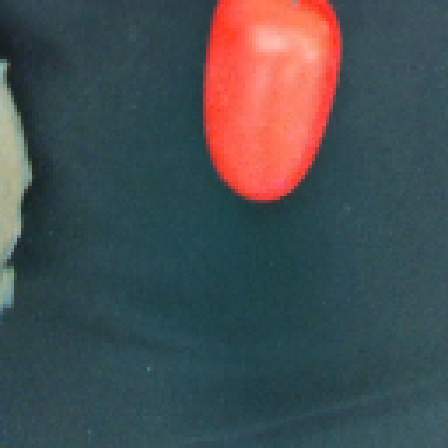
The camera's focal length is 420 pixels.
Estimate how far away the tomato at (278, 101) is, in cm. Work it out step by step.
Actual span ≈ 4.5 cm
Edge pixels: (204, 101), (330, 101)
Span in the image = 330 - 204 = 126 px
Distance = focal length * actual span / span in the image = 420 * 4.5 / 126 = 15.0 cm
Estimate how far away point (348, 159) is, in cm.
19.4
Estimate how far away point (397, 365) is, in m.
0.236
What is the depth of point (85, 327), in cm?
22.7
